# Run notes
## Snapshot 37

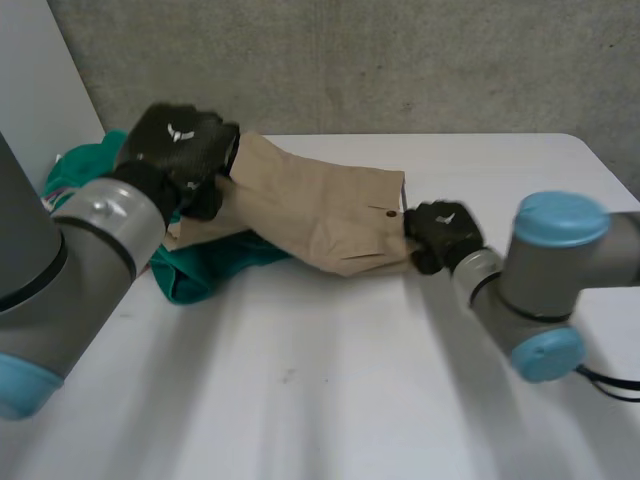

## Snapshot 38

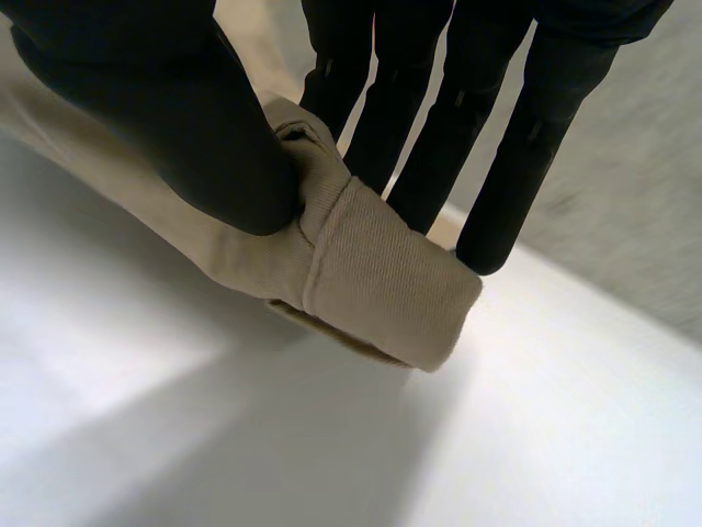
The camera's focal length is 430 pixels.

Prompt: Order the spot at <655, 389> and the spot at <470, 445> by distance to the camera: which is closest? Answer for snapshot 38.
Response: spot at <470, 445>

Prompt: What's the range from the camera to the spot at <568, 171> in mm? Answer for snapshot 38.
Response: 530

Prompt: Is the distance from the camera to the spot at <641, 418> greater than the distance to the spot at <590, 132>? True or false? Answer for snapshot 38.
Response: False

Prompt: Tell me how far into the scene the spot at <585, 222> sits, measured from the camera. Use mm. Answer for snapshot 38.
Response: 532

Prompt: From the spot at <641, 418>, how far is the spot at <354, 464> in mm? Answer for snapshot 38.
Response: 284

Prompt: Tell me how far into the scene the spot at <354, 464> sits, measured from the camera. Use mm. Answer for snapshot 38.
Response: 251

